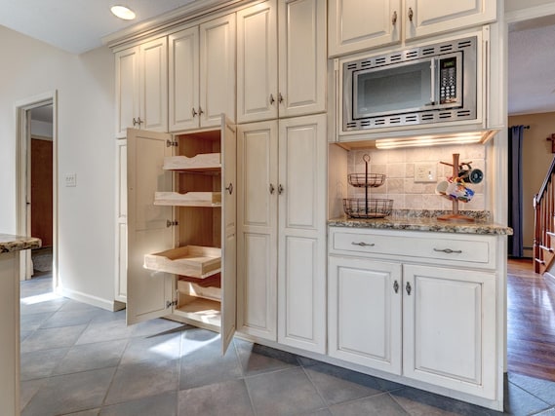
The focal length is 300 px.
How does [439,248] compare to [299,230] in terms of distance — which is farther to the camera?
[299,230]

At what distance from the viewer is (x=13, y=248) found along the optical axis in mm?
990

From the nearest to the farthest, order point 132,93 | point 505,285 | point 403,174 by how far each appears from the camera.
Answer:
point 505,285 < point 403,174 < point 132,93

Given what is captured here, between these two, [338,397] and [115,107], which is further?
[115,107]

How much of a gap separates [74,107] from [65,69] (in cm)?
44

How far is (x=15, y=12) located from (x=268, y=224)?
8.47 ft

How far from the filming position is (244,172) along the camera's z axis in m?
2.10

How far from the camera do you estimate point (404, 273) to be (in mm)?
1631

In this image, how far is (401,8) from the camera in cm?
168

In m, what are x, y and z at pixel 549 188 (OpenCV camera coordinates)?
(3.75, -0.27, 4.14)

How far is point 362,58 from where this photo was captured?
179 centimetres

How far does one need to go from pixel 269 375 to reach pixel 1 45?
485 centimetres

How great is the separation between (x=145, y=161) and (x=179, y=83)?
2.20ft

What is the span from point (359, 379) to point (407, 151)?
148 centimetres

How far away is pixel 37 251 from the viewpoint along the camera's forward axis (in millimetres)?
5406

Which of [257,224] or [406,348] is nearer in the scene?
[406,348]

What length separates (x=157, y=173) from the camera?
2.36 m

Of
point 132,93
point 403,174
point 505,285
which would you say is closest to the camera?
point 505,285

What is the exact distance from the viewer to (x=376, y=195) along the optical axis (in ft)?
6.98

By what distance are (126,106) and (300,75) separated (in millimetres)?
1647

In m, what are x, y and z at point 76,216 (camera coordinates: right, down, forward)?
(-2.03, 0.09, 3.10)

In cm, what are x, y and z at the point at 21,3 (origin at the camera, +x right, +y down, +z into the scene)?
(-188, -151, 226)

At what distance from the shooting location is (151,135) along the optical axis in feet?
7.57
